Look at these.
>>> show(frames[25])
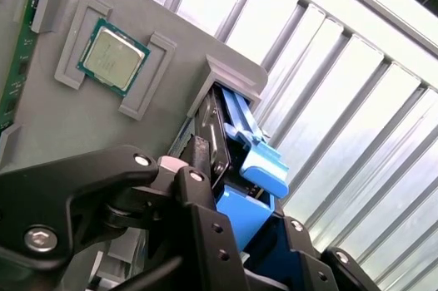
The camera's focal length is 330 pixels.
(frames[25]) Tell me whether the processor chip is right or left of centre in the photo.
left

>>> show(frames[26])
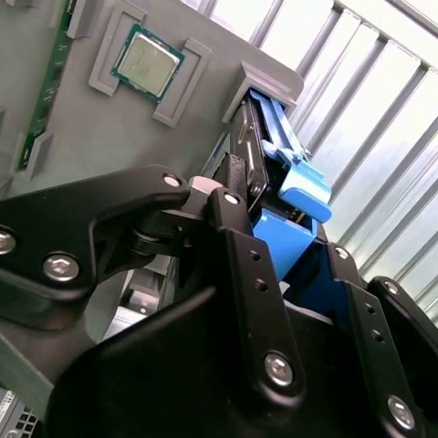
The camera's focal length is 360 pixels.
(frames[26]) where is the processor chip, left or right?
left

